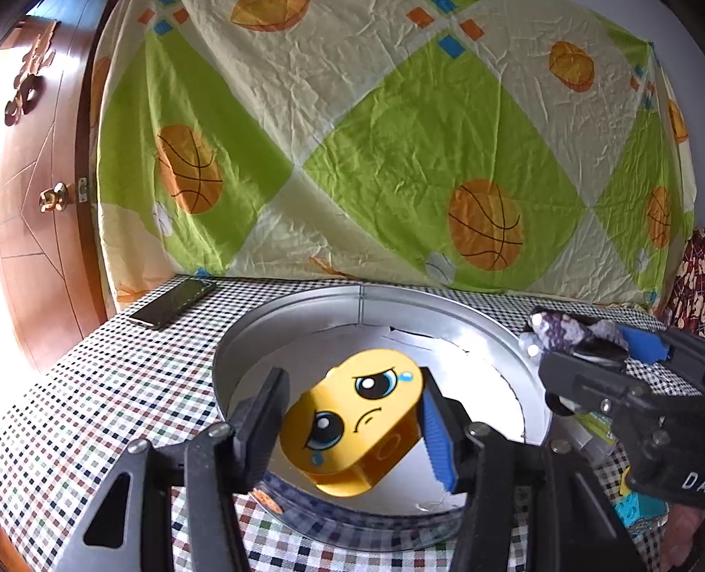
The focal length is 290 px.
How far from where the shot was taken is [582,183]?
0.395m

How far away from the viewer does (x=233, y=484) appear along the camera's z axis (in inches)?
2.36

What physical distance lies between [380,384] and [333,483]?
0.043 m

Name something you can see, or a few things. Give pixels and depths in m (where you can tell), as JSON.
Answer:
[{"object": "black phone", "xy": [173, 302], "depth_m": 0.382}, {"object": "checkered tablecloth", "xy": [98, 383]}, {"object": "round metal tin", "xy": [381, 297], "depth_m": 0.340}, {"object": "patterned sheet", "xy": [381, 134], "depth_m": 0.393}]

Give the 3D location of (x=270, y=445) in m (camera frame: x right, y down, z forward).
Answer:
(-0.028, 0.054, 0.084)

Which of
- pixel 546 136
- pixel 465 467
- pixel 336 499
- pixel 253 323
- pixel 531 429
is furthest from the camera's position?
pixel 546 136

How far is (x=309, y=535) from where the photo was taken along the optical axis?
0.398 ft

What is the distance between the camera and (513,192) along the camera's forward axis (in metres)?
0.416

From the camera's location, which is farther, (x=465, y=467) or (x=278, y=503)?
(x=278, y=503)

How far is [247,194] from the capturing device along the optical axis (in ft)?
1.434

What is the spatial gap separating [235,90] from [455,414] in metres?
0.516

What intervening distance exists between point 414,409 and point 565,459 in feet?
0.188

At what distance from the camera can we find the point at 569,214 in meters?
0.422

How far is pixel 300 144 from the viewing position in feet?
1.335

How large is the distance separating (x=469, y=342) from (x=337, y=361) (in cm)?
14.6

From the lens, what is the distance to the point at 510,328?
0.393 metres

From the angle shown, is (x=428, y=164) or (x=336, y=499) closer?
(x=336, y=499)

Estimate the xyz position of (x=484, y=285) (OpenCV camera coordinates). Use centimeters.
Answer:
(24.7, -0.3, 50.3)
